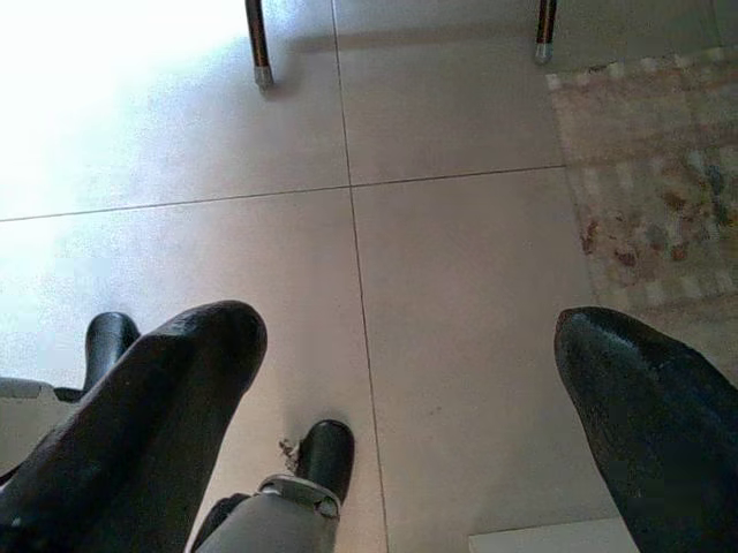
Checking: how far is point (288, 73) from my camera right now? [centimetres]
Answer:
Roughly 68.7 cm.
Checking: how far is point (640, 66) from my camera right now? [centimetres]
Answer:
Roughly 70.8 cm.
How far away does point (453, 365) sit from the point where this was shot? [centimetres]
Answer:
Roughly 65.2 cm.
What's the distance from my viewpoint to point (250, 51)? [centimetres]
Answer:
Roughly 69.0 cm.
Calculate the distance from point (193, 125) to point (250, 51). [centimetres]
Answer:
Roughly 14.1 cm.
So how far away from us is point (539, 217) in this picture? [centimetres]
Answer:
Roughly 68.2 cm.
